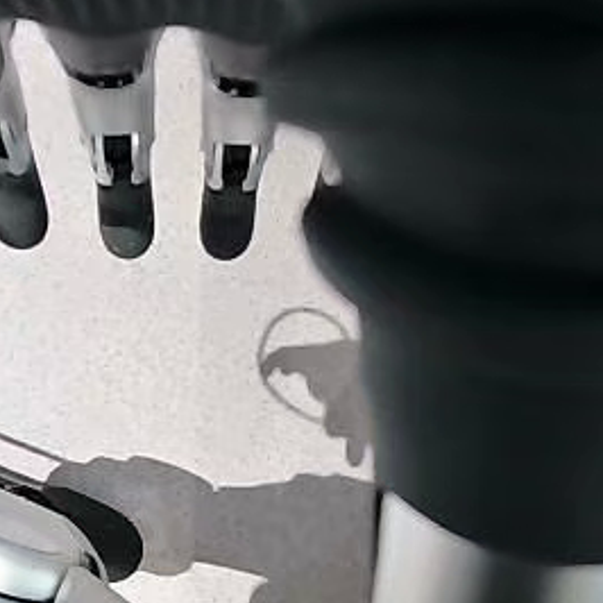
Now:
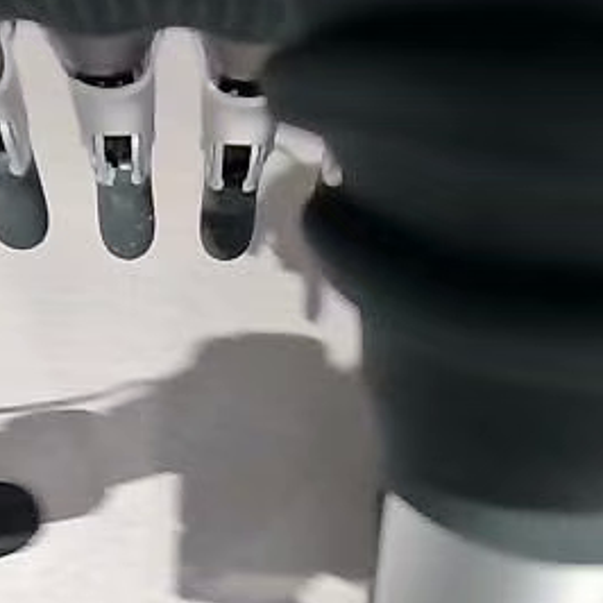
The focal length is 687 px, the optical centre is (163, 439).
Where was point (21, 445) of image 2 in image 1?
[134, 479]
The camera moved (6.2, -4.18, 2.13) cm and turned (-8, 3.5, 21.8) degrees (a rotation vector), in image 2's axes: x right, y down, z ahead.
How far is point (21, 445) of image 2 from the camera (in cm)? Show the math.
In image 1: (134, 479)
Lens distortion: small
Corrected for the turn = (134, 479) rotated by (8, -3.5, -21.8) degrees = (92, 401)
Parallax in x = 92 - 21 = 71 px
Pixels from centre = 92 - 163 = -71 px
Depth = (focal length * move right - pixels from centre * move ahead) / parallax = (687 * 6.2 - (-71) * 2.13) / 71 = (4259.4 - (-151.23)) / 71 = 4410.63 / 71 = 62.1 cm
